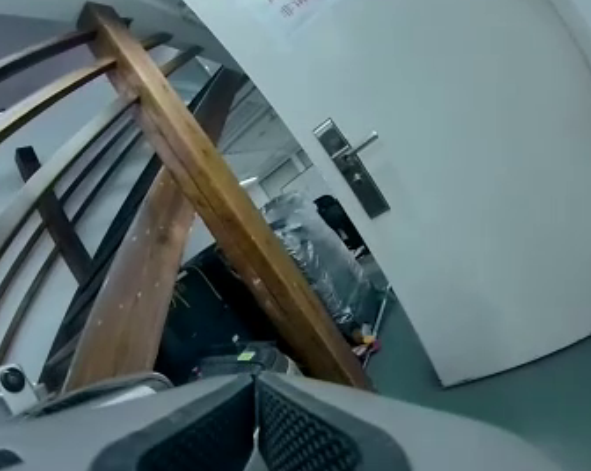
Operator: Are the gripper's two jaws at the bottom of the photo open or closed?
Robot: The gripper's jaws look closed, with their tips together.
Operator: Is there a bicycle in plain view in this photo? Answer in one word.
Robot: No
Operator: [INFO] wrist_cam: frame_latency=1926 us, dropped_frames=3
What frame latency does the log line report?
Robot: The log line reports a frame latency of 1926 us.
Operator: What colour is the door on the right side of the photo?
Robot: The door is white.
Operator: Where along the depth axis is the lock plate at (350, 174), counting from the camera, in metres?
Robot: 0.84 m
